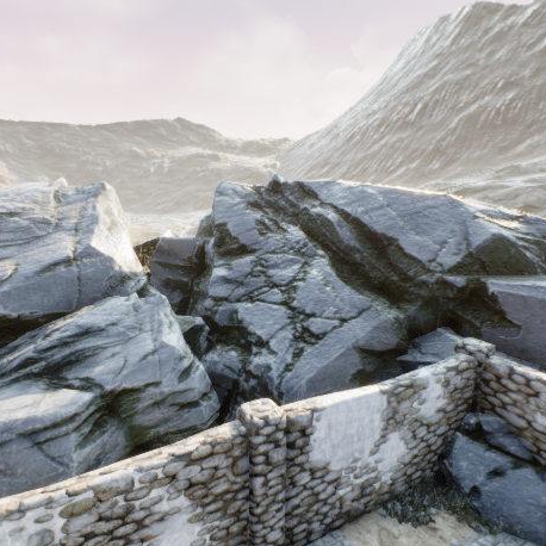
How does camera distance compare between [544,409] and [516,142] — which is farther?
[516,142]

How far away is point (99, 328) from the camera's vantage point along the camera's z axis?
35.9 ft

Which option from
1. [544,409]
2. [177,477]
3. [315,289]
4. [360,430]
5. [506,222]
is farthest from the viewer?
[506,222]

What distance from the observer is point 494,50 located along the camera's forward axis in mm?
81126

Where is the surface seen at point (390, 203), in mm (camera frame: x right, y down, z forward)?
(4387, -2606, 14681)

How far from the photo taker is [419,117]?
267ft

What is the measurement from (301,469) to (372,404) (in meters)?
1.92

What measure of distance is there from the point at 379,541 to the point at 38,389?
8.66 metres

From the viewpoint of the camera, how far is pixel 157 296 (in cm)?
1251

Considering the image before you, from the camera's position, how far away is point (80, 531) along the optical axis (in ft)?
17.2

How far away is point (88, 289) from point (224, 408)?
6.57 meters

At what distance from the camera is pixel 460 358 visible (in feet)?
30.6

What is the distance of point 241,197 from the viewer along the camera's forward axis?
1698 centimetres

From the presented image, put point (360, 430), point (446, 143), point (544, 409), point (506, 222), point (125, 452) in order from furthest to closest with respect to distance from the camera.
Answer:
point (446, 143) > point (506, 222) > point (125, 452) > point (544, 409) > point (360, 430)

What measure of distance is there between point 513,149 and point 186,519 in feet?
244

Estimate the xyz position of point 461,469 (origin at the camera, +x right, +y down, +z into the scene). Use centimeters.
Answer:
(433, 453, 890)

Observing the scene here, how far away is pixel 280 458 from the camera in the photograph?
6.65 m

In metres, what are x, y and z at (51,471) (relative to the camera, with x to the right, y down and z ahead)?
(-4.70, 4.21, 7.76)

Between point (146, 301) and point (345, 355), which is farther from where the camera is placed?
point (146, 301)

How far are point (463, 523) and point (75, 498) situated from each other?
784 cm

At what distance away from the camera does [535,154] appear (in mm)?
59469

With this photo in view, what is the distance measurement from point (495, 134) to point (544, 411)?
72.9 meters

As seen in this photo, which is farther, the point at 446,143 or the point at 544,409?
the point at 446,143
